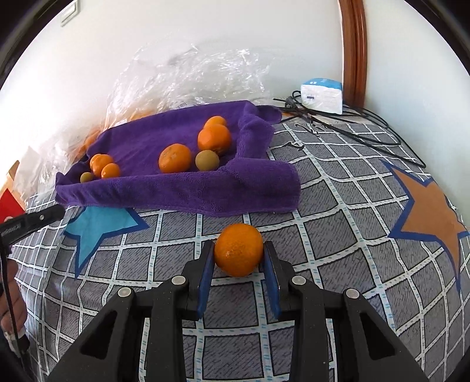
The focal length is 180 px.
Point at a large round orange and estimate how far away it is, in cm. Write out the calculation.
Position in the image: (238, 249)
Endpoints: (214, 250), (263, 250)
Apparent size = 263 - 214 = 49 px
True size ≈ 2.9 cm
Depth = focal length * true size / apparent size = 180 * 2.9 / 49 = 10.7 cm
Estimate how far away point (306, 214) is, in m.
0.145
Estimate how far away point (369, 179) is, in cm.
16.5
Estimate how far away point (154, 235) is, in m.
0.156
